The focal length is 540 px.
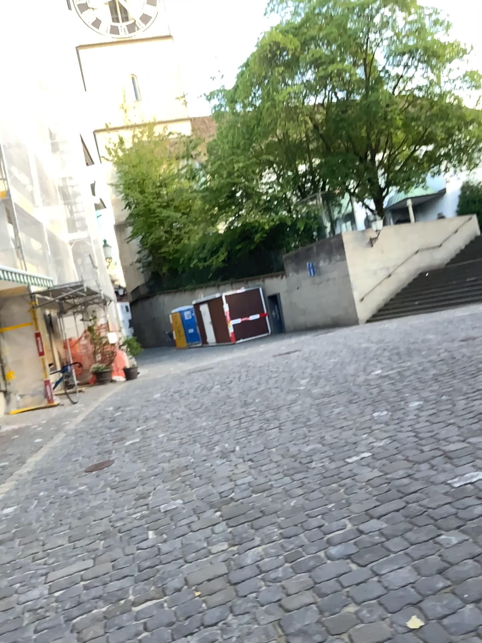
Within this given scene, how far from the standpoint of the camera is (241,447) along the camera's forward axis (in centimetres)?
486

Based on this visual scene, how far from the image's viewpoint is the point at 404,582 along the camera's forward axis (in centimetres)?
223

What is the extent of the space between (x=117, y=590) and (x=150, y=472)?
198cm

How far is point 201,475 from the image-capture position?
14.4ft

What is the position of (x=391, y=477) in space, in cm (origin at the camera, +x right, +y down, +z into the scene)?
(94, 101, 334)

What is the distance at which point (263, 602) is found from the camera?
2348mm

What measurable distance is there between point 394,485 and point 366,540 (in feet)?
2.11

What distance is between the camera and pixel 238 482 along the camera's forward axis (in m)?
3.97

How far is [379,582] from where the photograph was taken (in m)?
2.27

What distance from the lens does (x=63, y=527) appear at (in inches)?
155

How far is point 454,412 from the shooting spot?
426 cm

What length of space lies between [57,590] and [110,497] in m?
1.36

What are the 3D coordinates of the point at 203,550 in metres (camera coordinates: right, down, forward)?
(-0.20, 1.31, 3.01)

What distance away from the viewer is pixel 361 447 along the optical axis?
159 inches

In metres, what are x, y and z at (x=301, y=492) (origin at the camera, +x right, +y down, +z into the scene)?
(0.40, 1.15, 3.49)
